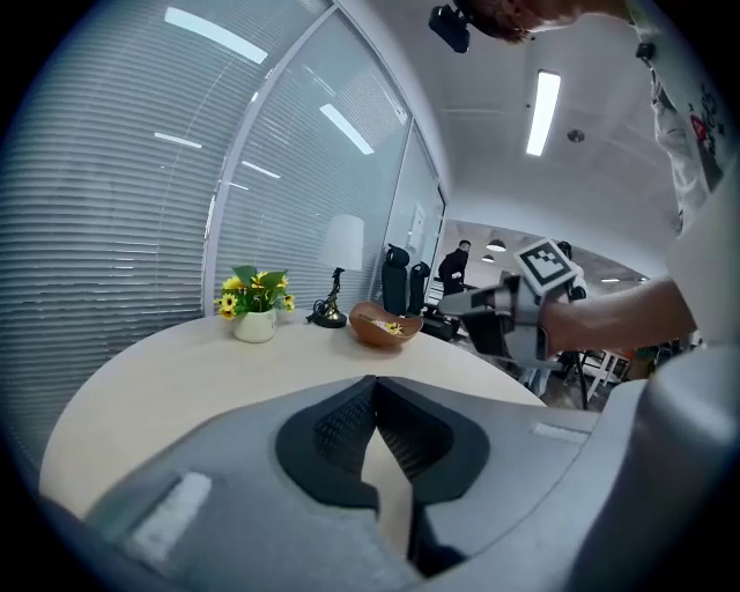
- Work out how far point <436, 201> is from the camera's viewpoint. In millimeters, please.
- Looks like 2387 millimeters.
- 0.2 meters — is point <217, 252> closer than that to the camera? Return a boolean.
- False
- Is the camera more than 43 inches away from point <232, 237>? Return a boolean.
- False
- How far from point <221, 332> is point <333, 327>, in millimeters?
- I get 344 millimeters.
